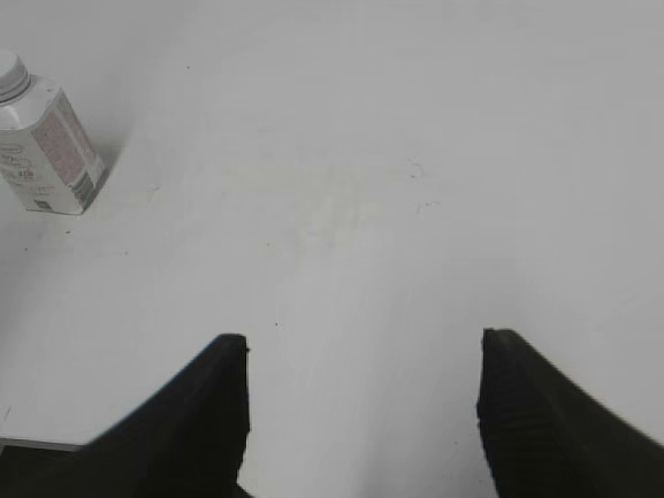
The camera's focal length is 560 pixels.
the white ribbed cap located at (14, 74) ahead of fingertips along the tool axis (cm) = 28.6
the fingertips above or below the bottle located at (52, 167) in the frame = below
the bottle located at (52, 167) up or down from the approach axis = down
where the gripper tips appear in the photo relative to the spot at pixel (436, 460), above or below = above
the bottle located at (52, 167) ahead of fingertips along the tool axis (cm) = 28.9
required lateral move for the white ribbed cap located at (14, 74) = left
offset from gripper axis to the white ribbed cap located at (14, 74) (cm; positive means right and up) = (-21.9, 2.8)
